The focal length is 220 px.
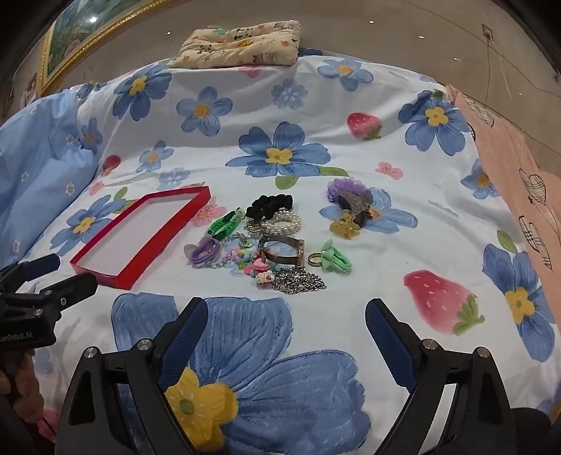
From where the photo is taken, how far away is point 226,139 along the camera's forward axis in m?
0.60

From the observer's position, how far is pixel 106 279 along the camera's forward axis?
23.8cm

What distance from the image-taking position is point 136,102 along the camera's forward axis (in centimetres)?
48.3

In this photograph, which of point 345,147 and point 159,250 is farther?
point 345,147

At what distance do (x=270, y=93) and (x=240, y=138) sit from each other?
0.17 m

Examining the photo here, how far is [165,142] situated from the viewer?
0.57 metres

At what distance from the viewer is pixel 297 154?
0.61 metres

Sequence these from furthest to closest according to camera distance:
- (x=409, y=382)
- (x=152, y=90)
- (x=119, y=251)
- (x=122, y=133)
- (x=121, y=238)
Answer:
(x=122, y=133) → (x=152, y=90) → (x=121, y=238) → (x=119, y=251) → (x=409, y=382)

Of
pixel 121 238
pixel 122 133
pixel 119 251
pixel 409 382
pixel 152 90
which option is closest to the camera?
pixel 409 382

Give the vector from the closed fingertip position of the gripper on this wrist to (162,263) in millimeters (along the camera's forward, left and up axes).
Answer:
(183, 202, -2)

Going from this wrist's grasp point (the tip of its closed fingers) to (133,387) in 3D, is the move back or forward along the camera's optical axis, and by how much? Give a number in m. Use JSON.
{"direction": "back", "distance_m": 0.085}

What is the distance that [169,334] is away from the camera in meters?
0.08

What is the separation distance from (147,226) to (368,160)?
2.037 feet

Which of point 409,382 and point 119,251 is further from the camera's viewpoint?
point 119,251

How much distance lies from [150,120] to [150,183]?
225 mm

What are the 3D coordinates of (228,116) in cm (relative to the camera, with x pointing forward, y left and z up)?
(57.3, 17.4, 38.5)

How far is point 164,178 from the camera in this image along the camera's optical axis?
567 millimetres

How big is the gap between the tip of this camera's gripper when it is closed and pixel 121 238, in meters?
0.42

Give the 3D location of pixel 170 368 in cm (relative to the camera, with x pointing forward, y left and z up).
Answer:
(6.5, 4.5, -5.1)

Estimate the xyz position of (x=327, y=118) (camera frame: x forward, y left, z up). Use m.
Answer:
(0.601, -0.135, 0.388)

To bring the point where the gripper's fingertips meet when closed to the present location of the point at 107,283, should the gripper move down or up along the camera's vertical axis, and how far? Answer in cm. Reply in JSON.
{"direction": "down", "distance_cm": 2.9}

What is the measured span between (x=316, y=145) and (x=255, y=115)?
213 mm

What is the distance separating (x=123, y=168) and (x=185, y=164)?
247 mm

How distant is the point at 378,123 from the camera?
588 millimetres

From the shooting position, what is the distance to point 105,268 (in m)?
0.28

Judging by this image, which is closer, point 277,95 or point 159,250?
point 159,250

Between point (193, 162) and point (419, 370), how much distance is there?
27.16 inches
